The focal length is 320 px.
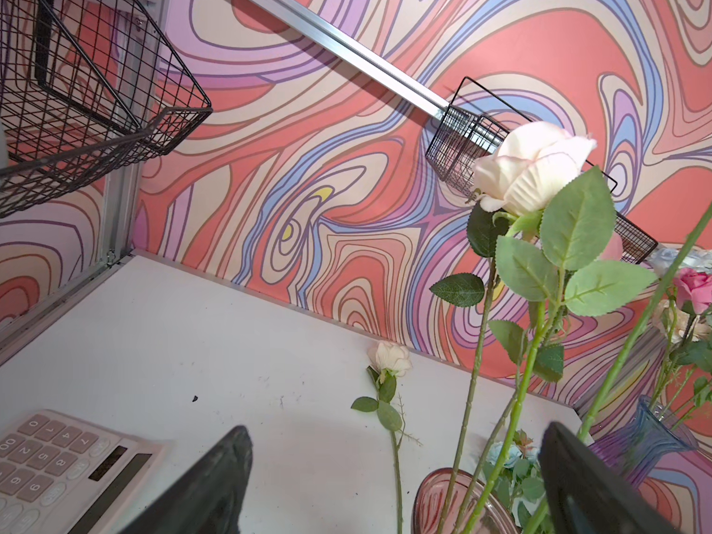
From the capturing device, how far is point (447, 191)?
617 millimetres

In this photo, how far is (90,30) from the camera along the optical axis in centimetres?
42.5

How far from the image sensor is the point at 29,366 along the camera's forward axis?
0.416m

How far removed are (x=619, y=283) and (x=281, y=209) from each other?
0.554 metres

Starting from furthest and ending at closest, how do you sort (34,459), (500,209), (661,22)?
(661,22) → (34,459) → (500,209)

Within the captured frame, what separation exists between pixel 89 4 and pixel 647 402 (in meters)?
0.992

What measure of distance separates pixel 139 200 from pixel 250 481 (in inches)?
19.44

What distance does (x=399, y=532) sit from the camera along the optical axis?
413 mm

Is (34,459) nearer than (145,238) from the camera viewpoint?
Yes

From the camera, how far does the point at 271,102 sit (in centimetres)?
55.2

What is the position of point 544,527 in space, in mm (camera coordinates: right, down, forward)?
(309, 398, 484)

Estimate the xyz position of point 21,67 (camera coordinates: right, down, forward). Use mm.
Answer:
(-322, -182, 350)

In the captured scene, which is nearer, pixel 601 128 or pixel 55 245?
pixel 55 245

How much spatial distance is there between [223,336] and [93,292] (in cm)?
18.8

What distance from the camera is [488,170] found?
0.219m

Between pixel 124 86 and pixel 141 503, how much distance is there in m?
0.517

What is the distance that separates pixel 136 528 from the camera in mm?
65

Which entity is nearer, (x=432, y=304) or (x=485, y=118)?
(x=485, y=118)

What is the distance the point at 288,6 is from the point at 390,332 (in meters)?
0.606

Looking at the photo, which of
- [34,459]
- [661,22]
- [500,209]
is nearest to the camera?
[500,209]

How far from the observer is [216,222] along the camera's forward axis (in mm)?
642

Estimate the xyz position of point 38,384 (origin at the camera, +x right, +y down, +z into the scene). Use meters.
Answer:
(-0.353, 0.123, 0.404)

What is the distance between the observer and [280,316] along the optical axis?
25.61 inches
